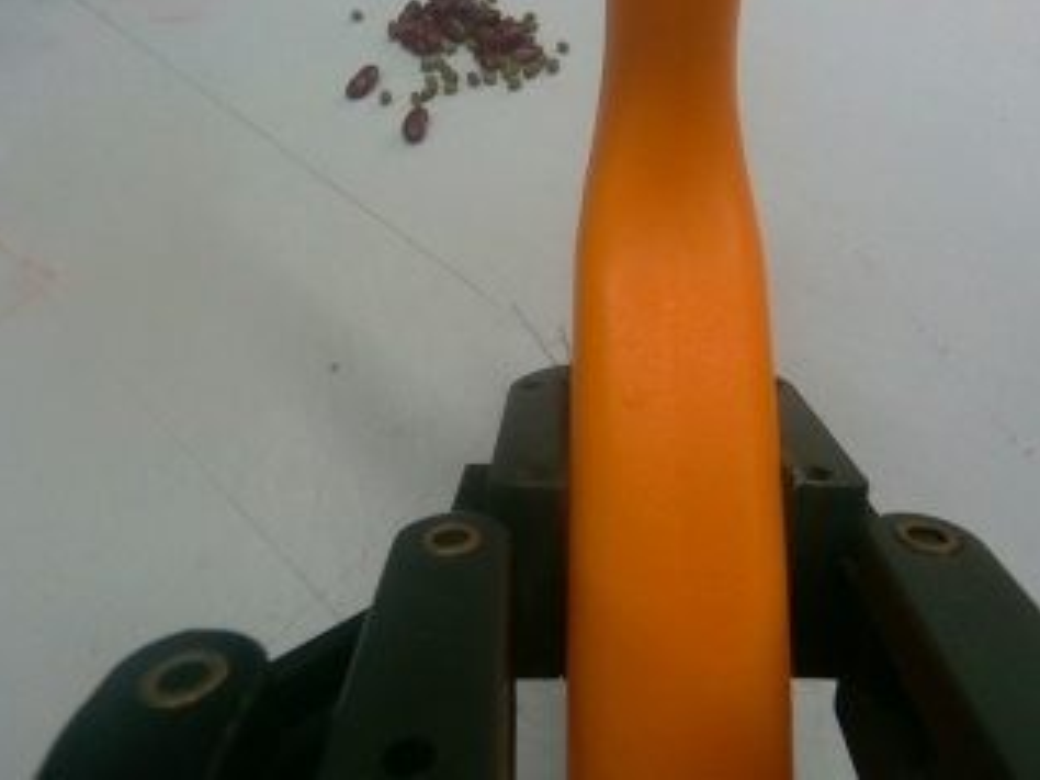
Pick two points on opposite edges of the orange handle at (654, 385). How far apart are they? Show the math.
Real size ≈ 2.2 cm
Edge pixels: (574, 385), (771, 385)
Apparent size = 771 − 574 = 197 px
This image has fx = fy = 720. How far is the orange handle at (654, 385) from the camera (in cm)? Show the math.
Distance from the camera = focal length × real size ÷ apparent size = 720 × 2.2 ÷ 197 = 8.0 cm
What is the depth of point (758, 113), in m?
0.257
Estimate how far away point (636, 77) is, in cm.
9.1
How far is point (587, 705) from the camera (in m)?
0.071
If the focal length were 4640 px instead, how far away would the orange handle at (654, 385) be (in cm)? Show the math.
Distance from the camera = focal length × real size ÷ apparent size = 4640 × 2.2 ÷ 197 = 51.8 cm
